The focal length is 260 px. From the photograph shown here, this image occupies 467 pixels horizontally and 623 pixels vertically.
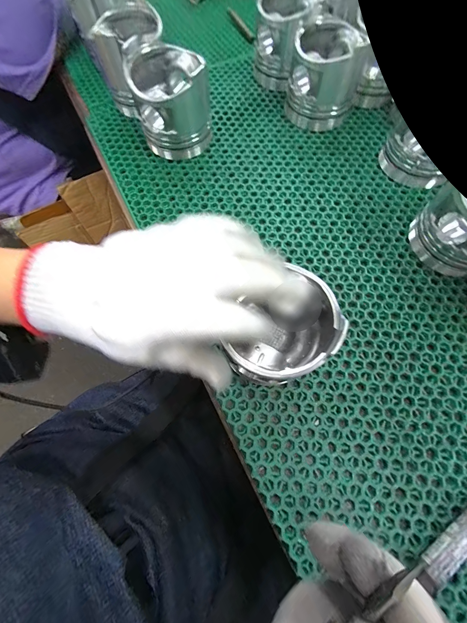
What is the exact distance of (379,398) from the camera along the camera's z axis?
0.784 ft

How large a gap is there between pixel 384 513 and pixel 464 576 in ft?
0.206

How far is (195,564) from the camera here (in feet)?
0.854

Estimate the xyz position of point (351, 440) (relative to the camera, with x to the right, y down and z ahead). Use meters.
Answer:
(0.104, 0.113, 0.227)

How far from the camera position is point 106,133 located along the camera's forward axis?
0.365 meters

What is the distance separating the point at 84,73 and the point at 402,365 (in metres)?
0.618

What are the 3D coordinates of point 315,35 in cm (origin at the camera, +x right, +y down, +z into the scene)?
(10.4, -34.9, 32.9)

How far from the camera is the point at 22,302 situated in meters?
0.155

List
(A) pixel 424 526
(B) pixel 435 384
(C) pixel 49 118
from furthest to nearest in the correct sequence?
(C) pixel 49 118 → (B) pixel 435 384 → (A) pixel 424 526

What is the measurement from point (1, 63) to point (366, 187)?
58.1 centimetres

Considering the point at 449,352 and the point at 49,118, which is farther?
the point at 49,118

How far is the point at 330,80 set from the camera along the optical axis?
1.022 feet

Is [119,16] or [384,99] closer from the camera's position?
[119,16]

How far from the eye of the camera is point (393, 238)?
0.973ft

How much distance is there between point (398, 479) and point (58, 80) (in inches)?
28.42

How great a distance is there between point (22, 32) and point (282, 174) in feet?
1.464

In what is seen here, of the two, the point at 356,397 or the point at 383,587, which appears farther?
the point at 356,397

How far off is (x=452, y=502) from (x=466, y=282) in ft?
0.679

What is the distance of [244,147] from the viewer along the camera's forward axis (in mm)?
352

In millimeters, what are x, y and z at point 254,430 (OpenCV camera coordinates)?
(19, 107, 233)

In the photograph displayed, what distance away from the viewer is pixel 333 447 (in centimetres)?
22.8

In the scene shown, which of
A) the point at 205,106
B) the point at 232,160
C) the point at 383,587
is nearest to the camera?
the point at 383,587

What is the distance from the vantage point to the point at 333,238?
29.8 centimetres
